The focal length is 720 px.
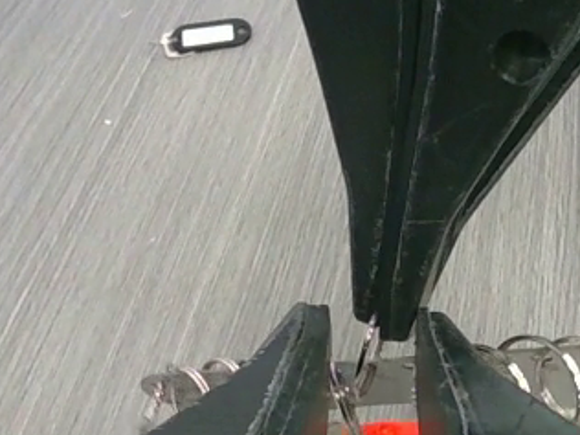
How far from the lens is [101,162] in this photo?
40.0 centimetres

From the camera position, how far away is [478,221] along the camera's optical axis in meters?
0.338

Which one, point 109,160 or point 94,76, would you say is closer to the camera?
point 109,160

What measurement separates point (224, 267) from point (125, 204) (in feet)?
0.225

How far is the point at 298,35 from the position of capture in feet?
1.442

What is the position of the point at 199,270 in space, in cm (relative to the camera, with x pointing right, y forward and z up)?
(-4.2, 34.7, -2.5)

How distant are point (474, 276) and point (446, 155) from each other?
8.41 inches

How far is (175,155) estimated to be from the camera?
0.394 meters

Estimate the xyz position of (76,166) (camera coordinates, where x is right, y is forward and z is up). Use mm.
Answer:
(-112, 401, 27)

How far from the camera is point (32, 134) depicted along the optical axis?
1.381ft

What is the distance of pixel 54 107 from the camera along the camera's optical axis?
0.432m

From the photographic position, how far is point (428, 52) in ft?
0.347

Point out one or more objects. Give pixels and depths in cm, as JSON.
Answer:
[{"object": "black-and-white oval key", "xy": [206, 35], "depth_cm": 44.4}]

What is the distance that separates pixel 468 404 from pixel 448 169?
0.044m

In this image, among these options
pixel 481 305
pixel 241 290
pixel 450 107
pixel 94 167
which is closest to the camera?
pixel 450 107

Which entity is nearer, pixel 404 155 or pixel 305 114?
pixel 404 155

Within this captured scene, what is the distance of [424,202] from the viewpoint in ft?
0.413

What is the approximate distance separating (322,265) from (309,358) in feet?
0.733
